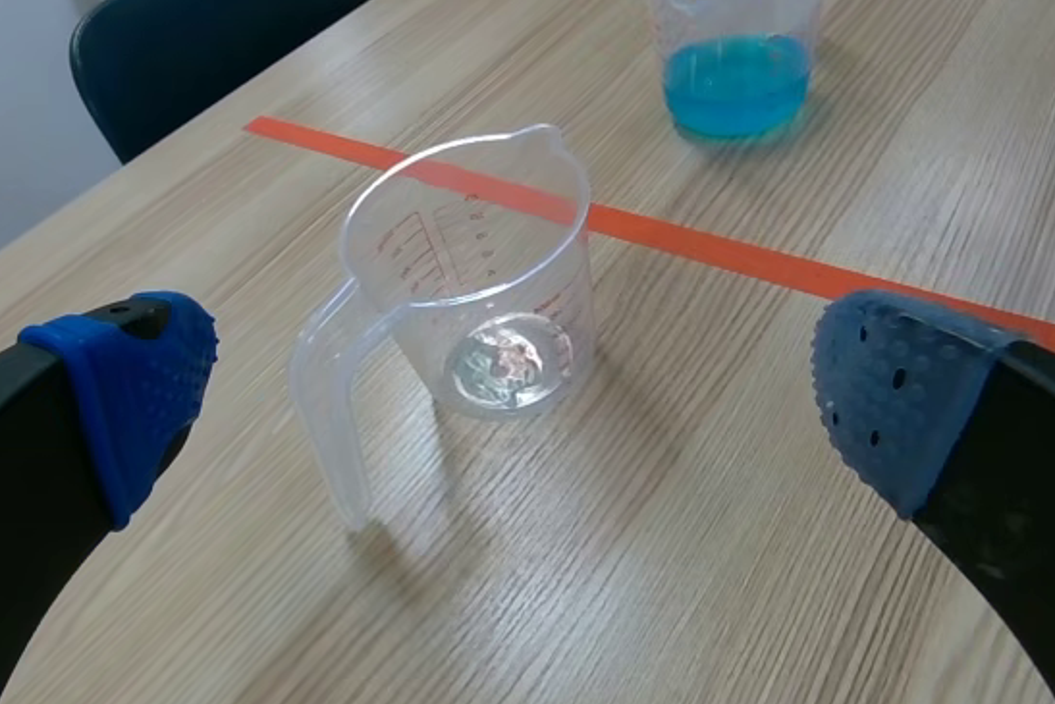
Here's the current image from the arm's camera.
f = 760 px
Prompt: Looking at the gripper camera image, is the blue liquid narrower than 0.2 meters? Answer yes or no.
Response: Yes

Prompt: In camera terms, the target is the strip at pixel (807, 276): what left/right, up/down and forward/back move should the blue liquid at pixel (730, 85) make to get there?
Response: 0.012 meters right / 0.099 meters down / 0.058 meters back

